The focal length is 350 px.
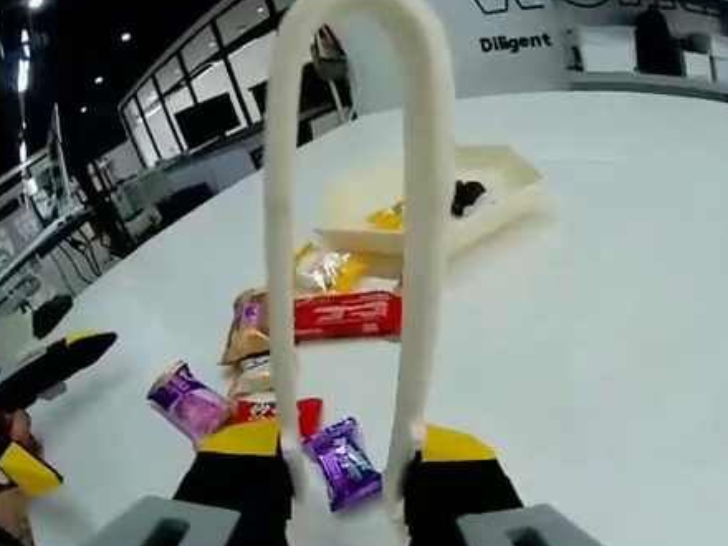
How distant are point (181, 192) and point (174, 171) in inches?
9.26

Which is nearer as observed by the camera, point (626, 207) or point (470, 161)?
point (626, 207)

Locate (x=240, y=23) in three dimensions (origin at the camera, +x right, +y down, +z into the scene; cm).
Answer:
(-137.6, -288.5, 309.7)

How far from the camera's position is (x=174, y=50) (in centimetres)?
356.4

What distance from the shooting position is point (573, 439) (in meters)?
0.115

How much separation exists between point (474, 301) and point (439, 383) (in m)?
0.063

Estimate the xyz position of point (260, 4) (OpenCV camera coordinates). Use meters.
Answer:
(-1.075, -2.936, 2.851)

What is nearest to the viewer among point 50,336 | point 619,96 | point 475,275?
point 475,275

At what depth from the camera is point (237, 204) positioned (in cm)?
57.5

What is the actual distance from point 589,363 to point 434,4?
8.956 feet

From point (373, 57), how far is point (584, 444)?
266.0 cm

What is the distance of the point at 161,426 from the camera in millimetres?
182

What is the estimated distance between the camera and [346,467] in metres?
0.129

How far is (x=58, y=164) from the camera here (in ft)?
1.745

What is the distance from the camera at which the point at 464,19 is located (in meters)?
1.939

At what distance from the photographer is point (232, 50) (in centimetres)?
336.2

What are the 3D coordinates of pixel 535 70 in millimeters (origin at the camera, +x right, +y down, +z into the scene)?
(1230, -1404, 1941)

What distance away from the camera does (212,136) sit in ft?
8.257

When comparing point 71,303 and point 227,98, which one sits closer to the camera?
point 71,303

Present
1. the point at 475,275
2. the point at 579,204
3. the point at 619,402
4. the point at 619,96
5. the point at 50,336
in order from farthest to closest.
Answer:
the point at 619,96 > the point at 50,336 > the point at 579,204 > the point at 475,275 > the point at 619,402

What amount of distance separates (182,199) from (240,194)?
2114mm

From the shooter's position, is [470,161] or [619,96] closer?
[470,161]

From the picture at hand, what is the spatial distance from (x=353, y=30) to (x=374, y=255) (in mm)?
2552
